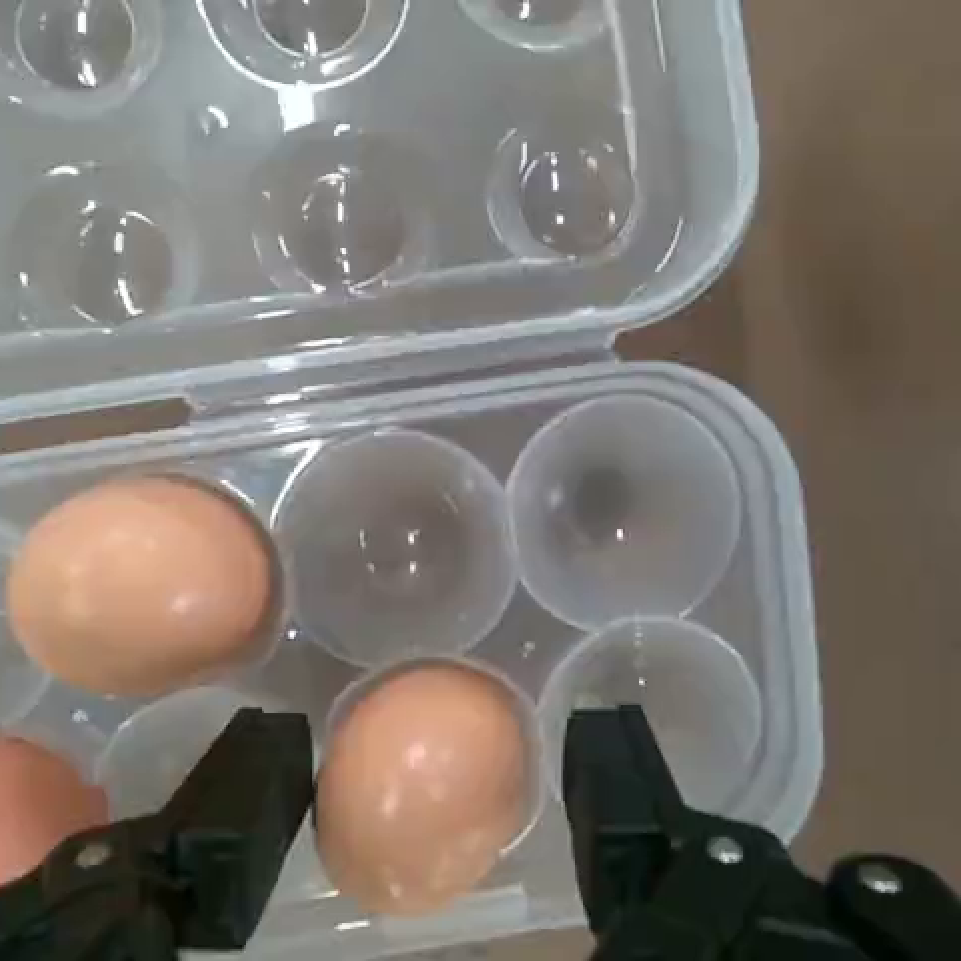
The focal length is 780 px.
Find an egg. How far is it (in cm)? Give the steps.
Location: (427, 771)
Edges: (426, 657), (426, 909)
Apparent span = 909 − 657 = 252 px
Actual span ≈ 4.7 cm
Distance from the camera = focal length × actual span ÷ apparent span = 780 × 4.7 ÷ 252 = 14.5 cm
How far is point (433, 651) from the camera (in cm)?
16.6
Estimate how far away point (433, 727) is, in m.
0.144
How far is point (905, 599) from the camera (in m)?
0.193
